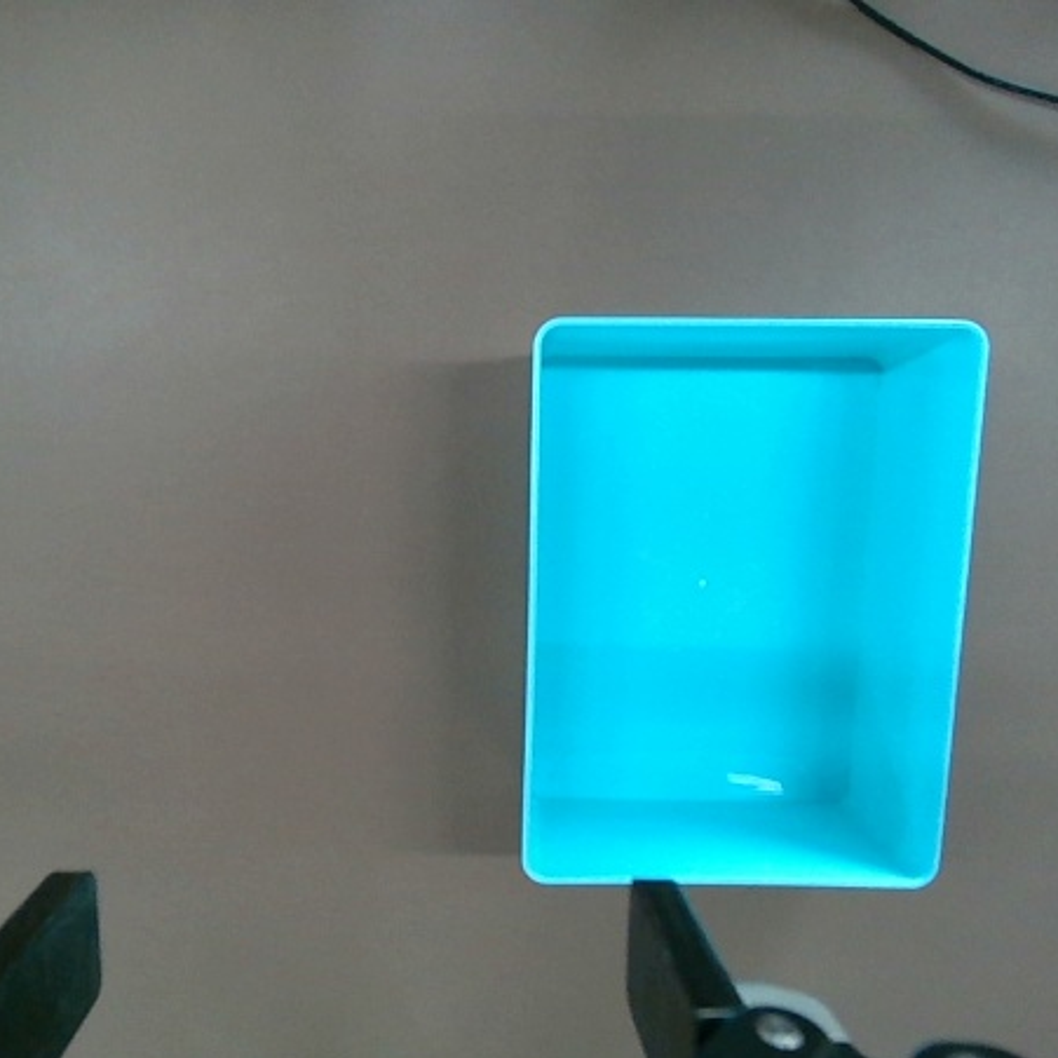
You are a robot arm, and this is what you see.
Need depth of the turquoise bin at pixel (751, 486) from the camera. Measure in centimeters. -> 58.9cm.
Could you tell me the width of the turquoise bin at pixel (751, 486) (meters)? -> 0.252m.
